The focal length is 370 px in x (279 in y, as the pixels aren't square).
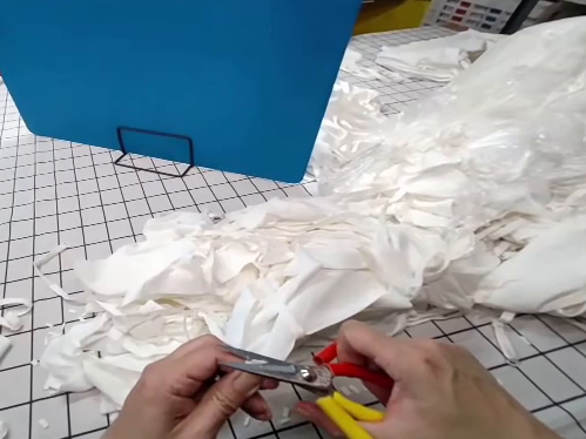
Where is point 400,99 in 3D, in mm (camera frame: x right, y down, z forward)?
(243, -381, 954)

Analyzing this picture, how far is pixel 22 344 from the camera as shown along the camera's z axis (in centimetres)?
39.2

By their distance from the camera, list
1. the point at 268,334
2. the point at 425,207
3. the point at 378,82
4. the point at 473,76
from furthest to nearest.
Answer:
1. the point at 378,82
2. the point at 473,76
3. the point at 425,207
4. the point at 268,334

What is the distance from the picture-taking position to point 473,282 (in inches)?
21.13

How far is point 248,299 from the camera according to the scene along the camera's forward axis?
1.216 ft

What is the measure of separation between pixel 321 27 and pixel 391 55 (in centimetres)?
71.0

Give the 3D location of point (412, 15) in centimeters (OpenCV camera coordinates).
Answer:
(49.3, -116.0, 166.7)

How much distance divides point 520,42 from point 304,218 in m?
0.630

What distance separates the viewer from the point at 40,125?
629 millimetres

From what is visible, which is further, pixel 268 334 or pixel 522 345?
pixel 522 345

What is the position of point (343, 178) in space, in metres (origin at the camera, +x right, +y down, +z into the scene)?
(0.068, -0.083, 0.588)

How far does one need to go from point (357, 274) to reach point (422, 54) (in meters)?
0.867

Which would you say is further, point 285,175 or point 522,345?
point 285,175

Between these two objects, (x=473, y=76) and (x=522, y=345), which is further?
(x=473, y=76)

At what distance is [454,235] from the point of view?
1.904ft

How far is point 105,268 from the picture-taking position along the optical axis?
42.7 centimetres

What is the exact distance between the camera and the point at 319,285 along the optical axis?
15.99 inches

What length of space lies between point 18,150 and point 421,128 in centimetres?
75.9

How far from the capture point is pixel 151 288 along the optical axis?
0.403 meters

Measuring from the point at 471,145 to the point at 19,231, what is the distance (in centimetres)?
72.2

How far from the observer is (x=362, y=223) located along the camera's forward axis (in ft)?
1.757

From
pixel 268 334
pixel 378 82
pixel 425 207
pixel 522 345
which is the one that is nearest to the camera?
pixel 268 334

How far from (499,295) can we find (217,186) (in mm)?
413
